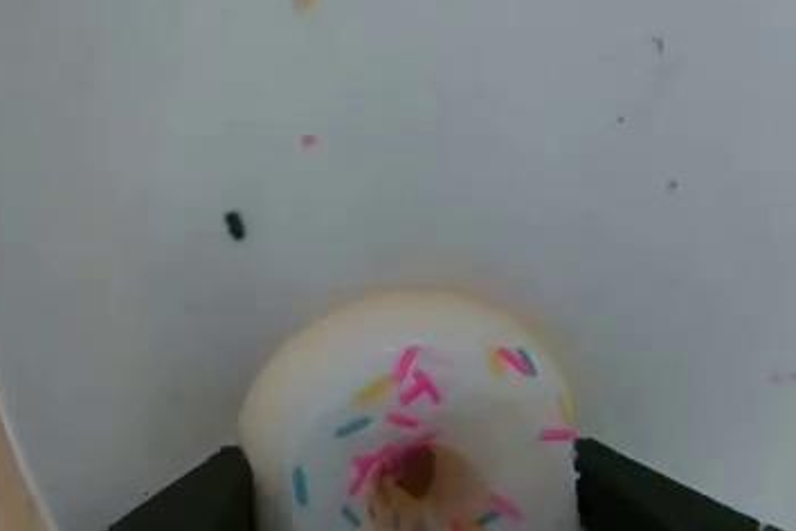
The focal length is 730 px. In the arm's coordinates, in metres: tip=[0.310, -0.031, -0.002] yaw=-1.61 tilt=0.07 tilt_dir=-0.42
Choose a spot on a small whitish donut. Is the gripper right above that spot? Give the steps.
Small whitish donut: pixel (414, 482)
Where the gripper would land: (401, 458)
Offset right in the image ≈ 0.001 m
Offset up in the image ≈ 0.004 m
Image right, in the arm's axes = (cos(yaw), sin(yaw)) = (cos(-1.61), sin(-1.61)) = (-0.039, -0.999)
Image up, in the arm's axes = (-sin(yaw), cos(yaw)) = (0.999, -0.039)
Move = offset right · image right + offset up · image up = 0.001 · (-0.039, -0.999) + 0.004 · (0.999, -0.039) = (0.004, -0.001) m
Goal = tip + move = (0.310, -0.031) + (0.004, -0.001) = (0.314, -0.032) m
Distance to move = √(0.004² + (-0.001)²) = 0.004 m
Lined up (within 0.02 m)? 0.004 < 0.02, so yes
